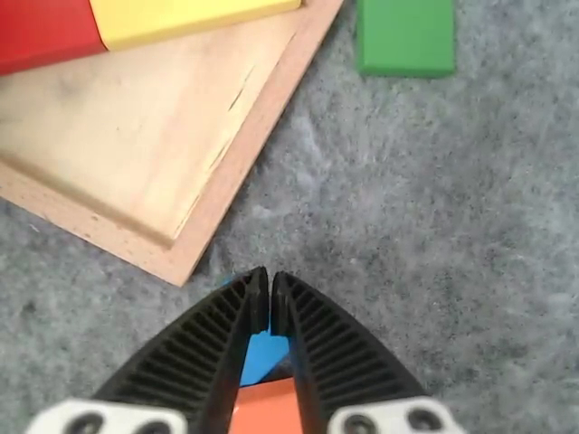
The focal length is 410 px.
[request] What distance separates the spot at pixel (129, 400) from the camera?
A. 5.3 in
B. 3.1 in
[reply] B. 3.1 in
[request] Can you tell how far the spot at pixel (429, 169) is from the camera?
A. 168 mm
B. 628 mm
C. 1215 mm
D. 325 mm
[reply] A. 168 mm
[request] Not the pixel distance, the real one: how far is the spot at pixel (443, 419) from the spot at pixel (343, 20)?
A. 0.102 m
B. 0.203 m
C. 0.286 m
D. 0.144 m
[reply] D. 0.144 m
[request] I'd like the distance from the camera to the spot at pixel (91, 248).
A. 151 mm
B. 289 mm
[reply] A. 151 mm
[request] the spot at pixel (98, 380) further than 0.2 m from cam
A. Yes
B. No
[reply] B. No
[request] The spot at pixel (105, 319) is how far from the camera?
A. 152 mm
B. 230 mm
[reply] A. 152 mm
